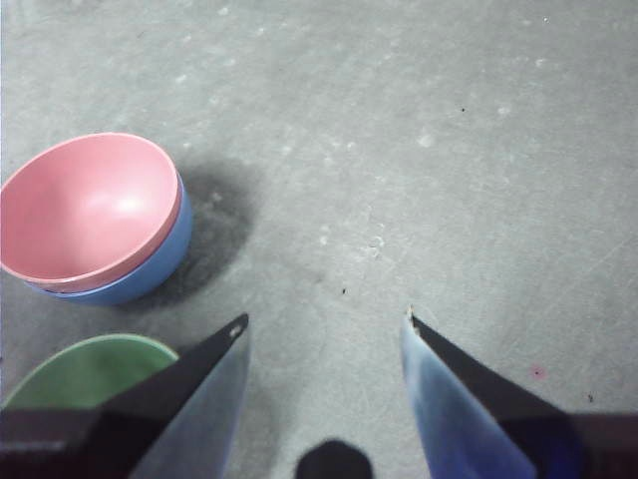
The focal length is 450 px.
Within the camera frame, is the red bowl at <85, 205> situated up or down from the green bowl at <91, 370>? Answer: Up.
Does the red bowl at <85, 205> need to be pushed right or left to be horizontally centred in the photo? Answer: Right.
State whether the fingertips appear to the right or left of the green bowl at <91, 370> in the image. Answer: Right.
